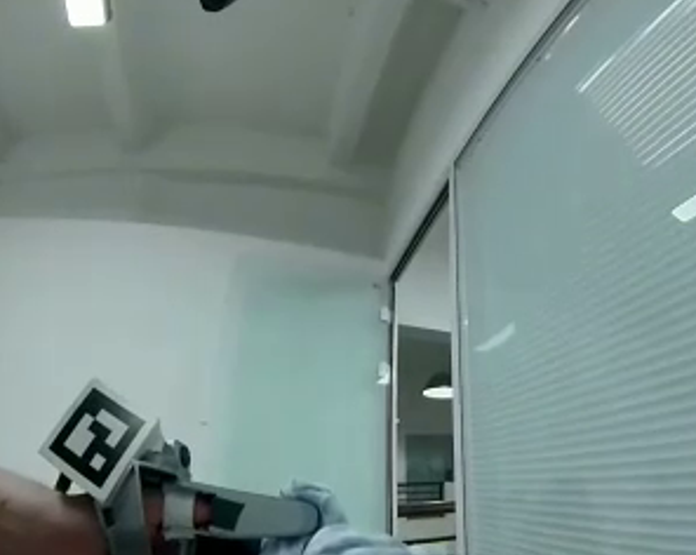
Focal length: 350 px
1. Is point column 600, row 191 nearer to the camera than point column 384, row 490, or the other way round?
Point column 600, row 191.
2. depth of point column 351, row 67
Approximately 7.4 feet.
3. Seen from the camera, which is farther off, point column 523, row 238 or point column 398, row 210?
Point column 398, row 210.
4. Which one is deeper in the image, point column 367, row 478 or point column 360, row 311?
Point column 360, row 311.
